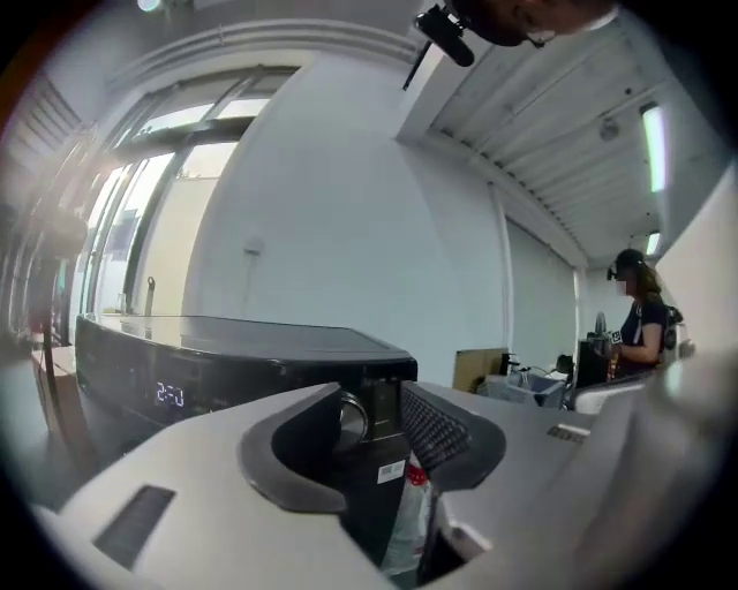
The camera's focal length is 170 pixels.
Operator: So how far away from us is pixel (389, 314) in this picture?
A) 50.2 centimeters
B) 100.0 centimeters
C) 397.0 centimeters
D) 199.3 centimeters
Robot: B) 100.0 centimeters
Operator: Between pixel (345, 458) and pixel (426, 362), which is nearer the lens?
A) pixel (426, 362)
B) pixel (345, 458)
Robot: B) pixel (345, 458)
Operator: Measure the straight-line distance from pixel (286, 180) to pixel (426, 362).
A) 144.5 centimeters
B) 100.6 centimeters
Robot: A) 144.5 centimeters
